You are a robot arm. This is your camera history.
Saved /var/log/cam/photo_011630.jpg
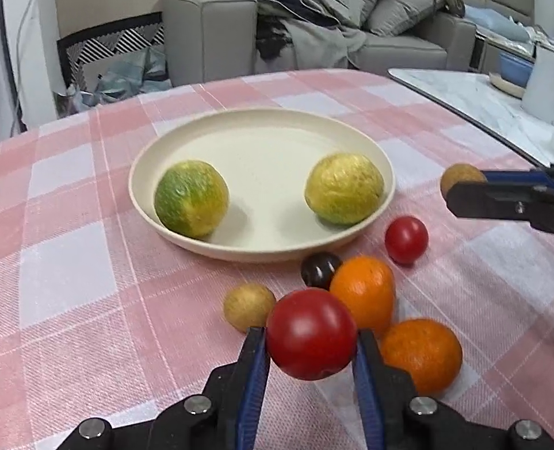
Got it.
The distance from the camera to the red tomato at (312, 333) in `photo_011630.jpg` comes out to 4.1 inches.
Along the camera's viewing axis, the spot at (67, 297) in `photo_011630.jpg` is 7.4 inches out.
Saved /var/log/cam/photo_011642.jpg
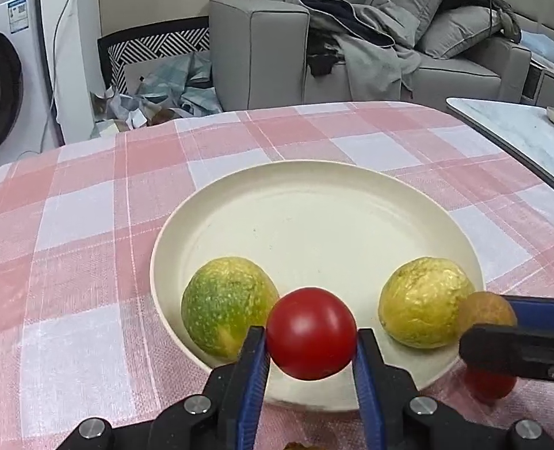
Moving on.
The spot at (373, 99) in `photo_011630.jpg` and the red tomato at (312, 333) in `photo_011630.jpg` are 16.4 inches apart.
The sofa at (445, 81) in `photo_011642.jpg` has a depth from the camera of 46.1 inches.
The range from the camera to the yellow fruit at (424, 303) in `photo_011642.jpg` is 5.8 inches.
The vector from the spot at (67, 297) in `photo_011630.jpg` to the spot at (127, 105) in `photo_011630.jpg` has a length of 12.2 inches.
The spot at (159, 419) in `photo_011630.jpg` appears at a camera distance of 2.8 inches.
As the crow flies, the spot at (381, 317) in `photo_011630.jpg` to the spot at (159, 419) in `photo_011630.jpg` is 4.5 inches.
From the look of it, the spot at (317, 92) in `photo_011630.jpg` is 17.8 inches from the camera.
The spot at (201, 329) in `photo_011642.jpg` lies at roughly 5.7 inches from the camera.
